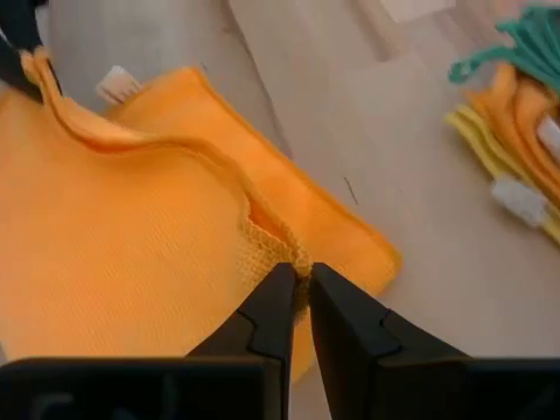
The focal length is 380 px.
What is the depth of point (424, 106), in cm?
20.6
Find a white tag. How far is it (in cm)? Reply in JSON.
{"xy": [523, 200], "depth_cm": 15.7}
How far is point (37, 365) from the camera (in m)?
0.035
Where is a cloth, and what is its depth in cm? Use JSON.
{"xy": [126, 225], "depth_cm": 16.0}
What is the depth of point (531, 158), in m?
0.160
